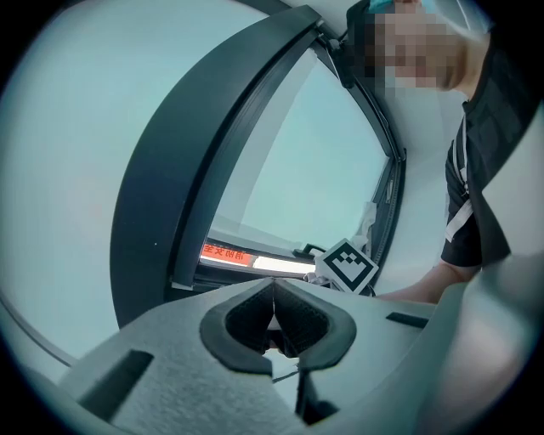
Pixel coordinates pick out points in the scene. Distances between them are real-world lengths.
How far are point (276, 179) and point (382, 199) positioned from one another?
694 millimetres

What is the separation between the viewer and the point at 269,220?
423 millimetres

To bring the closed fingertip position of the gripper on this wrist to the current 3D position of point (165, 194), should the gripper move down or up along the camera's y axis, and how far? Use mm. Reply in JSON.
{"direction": "up", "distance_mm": 75}

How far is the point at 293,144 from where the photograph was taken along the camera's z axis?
37.7 cm

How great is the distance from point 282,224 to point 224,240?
0.206 m

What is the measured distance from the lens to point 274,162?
37.1 cm

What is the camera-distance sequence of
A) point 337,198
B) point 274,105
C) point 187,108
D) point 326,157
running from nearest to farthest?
point 187,108, point 274,105, point 326,157, point 337,198

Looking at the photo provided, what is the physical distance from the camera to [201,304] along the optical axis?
61mm

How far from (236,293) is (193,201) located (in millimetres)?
119

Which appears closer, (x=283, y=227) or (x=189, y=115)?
(x=189, y=115)

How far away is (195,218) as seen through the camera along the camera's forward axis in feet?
0.500

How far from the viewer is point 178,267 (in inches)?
5.86

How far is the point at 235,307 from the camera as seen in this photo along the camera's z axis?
0.063 m

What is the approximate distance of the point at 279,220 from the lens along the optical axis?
0.441 meters

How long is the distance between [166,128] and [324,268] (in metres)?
0.241

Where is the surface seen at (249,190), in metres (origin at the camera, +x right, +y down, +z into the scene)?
(-0.064, -0.072, 0.366)

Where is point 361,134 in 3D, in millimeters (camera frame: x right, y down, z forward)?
(440, -396, 490)

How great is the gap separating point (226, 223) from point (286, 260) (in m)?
0.253

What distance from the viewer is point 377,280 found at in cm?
54.7

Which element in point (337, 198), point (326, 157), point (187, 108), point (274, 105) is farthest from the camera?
point (337, 198)

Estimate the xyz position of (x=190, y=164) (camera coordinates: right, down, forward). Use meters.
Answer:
(-0.087, -0.055, 0.120)

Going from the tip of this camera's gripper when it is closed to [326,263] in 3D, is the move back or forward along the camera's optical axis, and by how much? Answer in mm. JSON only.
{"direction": "forward", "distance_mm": 36}

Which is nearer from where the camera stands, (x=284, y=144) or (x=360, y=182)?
(x=284, y=144)

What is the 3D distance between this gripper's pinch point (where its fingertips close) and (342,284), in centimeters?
7.7

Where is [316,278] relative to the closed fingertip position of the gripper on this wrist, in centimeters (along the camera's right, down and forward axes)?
(5.2, 3.1, 4.7)

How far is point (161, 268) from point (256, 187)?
0.995ft

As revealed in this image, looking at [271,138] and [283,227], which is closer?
[271,138]
